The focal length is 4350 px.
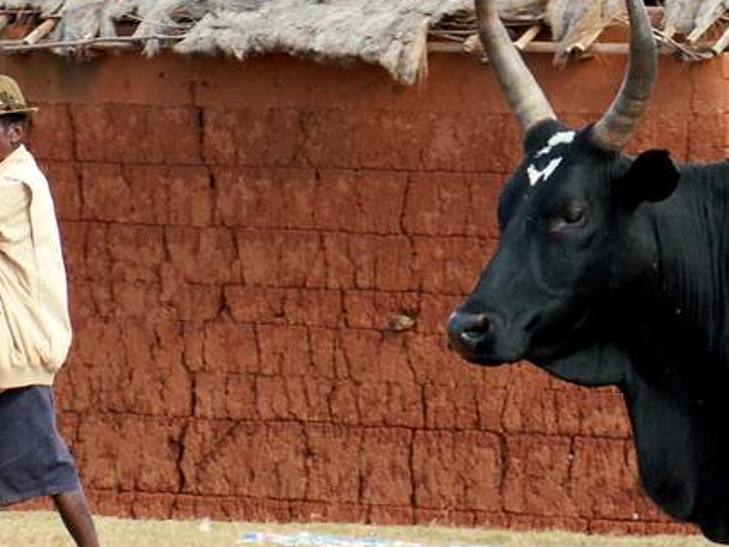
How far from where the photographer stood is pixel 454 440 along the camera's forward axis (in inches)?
894

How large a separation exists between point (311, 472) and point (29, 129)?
268cm

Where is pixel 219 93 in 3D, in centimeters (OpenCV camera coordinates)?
(-78, -97, 2351)

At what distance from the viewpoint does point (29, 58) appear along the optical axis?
24349 millimetres

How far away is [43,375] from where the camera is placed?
14.7m

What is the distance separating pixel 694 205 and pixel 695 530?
416 inches

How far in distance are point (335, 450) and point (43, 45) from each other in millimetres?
2713

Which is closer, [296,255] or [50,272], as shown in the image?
[50,272]

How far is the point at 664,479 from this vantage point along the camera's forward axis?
37.6ft

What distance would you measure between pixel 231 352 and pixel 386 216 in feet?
4.83

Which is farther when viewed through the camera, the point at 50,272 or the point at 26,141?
the point at 26,141

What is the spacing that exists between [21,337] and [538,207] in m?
3.60

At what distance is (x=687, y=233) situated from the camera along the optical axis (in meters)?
11.6

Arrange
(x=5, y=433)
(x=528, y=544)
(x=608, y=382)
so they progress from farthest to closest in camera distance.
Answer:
(x=528, y=544) → (x=5, y=433) → (x=608, y=382)

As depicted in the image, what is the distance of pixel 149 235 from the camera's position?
23967 millimetres

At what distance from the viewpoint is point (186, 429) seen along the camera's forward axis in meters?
24.0

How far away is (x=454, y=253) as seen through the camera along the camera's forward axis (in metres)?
22.4

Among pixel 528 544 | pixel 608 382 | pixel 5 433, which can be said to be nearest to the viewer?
pixel 608 382

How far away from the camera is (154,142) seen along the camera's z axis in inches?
937

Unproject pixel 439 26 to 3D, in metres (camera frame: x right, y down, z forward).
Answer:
(0.38, -1.24, 21.91)

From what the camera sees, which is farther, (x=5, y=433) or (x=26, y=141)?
(x=26, y=141)

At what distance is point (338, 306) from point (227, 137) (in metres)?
1.19

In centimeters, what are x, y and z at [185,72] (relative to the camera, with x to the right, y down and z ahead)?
(-97, -109, 2359)
